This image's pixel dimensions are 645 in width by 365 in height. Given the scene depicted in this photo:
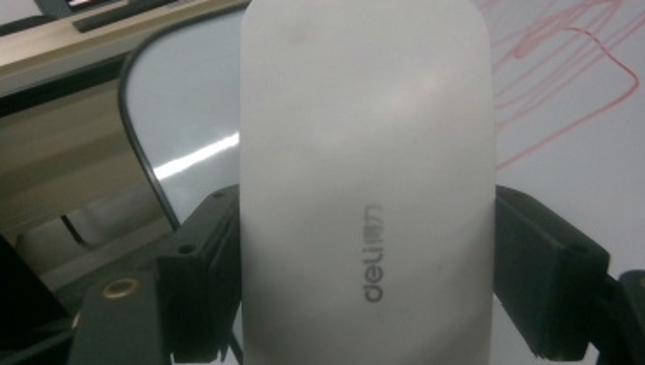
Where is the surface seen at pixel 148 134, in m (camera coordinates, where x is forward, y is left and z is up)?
(0.153, 0.070, 0.019)

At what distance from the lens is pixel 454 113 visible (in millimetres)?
90

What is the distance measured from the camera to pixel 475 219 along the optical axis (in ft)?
0.295

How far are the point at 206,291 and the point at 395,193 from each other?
4.6cm

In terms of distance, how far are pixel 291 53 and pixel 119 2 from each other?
5.617ft

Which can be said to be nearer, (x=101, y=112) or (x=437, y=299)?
(x=437, y=299)

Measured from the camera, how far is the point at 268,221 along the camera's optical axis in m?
0.087

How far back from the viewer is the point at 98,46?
1124 millimetres

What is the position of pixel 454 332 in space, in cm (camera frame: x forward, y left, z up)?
(8.9, -3.2, -3.6)

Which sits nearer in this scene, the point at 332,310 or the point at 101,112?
the point at 332,310

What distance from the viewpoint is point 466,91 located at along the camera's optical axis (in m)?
0.091

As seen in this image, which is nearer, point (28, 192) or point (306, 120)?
point (306, 120)

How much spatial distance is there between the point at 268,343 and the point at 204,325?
24 millimetres

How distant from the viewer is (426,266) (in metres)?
0.088

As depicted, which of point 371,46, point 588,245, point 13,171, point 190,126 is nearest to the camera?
point 588,245

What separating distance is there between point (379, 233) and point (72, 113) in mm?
1291

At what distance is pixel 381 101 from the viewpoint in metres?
0.089

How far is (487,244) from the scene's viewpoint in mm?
91

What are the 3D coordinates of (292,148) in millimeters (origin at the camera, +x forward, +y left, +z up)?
(87, 7, 8)

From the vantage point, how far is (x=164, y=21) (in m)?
1.198

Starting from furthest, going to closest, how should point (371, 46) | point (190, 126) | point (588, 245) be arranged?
point (190, 126), point (371, 46), point (588, 245)

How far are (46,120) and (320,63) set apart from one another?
129.7cm

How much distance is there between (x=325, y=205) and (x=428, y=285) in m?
0.031
